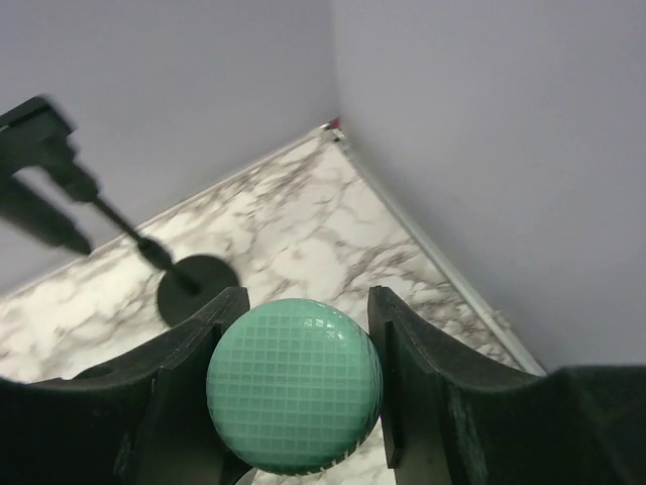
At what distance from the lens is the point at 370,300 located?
0.452 feet

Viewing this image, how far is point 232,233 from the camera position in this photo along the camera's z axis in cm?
55.5

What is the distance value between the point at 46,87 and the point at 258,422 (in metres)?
0.43

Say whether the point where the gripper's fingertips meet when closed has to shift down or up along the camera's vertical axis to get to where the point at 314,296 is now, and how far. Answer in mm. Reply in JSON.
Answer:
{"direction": "down", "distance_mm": 46}

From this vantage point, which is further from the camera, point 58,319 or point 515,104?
point 58,319

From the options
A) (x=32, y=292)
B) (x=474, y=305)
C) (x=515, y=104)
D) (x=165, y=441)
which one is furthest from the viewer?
(x=32, y=292)

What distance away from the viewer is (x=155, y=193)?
55.6cm

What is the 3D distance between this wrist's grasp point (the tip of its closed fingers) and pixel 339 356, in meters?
0.06

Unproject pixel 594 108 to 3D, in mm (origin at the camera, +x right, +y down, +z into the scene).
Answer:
(182, -92, 265)

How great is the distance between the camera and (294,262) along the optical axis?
1.734 ft

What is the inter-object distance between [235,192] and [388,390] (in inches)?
20.40

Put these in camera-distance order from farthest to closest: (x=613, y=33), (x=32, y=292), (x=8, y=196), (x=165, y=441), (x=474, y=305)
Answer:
1. (x=32, y=292)
2. (x=474, y=305)
3. (x=8, y=196)
4. (x=613, y=33)
5. (x=165, y=441)

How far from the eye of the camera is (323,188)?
0.58m

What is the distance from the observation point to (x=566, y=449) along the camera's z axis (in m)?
0.04

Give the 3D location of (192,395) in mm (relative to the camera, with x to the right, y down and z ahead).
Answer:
(-27, 30, 80)

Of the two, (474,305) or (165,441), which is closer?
(165,441)

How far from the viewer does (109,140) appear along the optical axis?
1.505ft

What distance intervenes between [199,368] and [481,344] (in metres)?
0.44

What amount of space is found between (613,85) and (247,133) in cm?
43.7

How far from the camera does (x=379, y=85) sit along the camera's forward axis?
0.49 meters

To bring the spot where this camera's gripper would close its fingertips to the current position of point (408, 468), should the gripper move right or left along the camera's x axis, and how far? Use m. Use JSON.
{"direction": "right", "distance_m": 0.024}

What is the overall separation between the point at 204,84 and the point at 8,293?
0.40 metres

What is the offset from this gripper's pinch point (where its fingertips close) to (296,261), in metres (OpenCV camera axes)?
(-0.033, 0.002, 0.380)

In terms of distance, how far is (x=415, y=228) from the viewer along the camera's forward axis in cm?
54.3

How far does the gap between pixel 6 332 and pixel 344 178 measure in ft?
1.64

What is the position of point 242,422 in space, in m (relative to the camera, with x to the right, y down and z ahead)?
(-0.019, 0.040, 0.088)

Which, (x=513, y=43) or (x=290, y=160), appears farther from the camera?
(x=290, y=160)
